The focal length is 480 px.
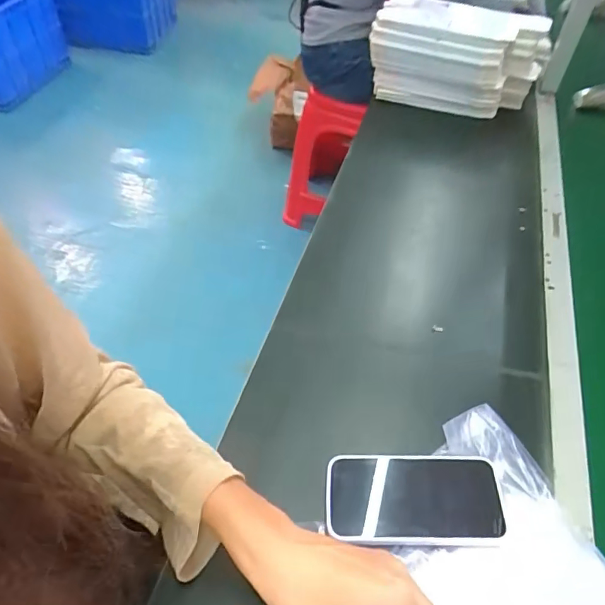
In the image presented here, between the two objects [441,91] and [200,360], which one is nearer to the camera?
[441,91]

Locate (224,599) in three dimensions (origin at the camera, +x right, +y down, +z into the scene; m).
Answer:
(-0.076, 0.292, 0.452)

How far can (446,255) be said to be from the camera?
685 millimetres

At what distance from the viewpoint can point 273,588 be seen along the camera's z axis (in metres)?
0.27

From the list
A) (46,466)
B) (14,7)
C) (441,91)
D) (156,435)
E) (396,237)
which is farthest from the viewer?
(14,7)

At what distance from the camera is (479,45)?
0.77 m

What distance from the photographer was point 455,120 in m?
0.86

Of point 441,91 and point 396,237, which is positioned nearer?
point 396,237

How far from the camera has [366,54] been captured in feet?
4.16

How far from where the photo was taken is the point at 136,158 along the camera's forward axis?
81.96 inches

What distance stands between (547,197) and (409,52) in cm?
31.8

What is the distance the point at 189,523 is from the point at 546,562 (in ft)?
0.91

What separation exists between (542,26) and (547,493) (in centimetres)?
74.8

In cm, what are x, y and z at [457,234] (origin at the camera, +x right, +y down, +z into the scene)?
(22.8, -9.8, 69.3)

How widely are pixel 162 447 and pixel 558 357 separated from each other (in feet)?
1.32

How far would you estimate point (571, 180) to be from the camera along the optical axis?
1.02m

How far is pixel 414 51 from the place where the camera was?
2.519 ft

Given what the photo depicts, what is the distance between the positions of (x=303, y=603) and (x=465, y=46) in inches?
31.76

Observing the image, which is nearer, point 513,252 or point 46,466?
point 46,466

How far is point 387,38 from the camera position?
0.78m

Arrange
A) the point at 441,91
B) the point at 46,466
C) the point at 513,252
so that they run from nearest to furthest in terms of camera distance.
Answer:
the point at 46,466 < the point at 513,252 < the point at 441,91

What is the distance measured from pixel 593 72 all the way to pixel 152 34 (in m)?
1.80

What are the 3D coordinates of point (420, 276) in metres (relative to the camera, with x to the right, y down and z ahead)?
(0.171, -0.037, 0.685)
